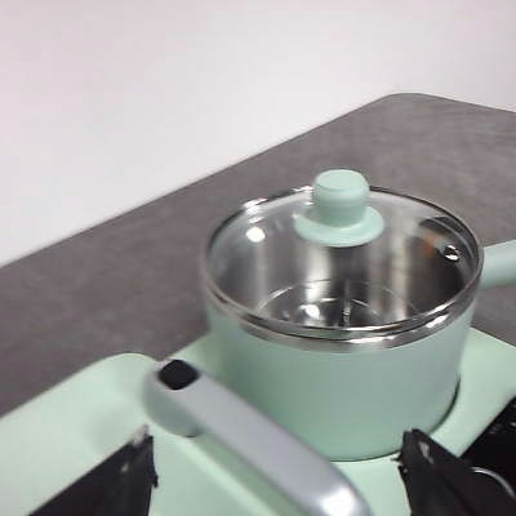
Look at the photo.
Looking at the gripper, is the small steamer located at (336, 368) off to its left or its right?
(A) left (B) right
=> (B)
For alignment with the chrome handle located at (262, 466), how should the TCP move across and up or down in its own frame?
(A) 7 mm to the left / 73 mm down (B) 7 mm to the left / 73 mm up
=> (A)
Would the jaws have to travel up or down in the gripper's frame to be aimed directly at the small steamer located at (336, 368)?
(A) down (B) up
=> (A)
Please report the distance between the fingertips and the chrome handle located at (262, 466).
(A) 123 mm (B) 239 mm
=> (A)
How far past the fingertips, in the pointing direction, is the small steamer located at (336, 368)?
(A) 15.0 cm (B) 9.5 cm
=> (A)
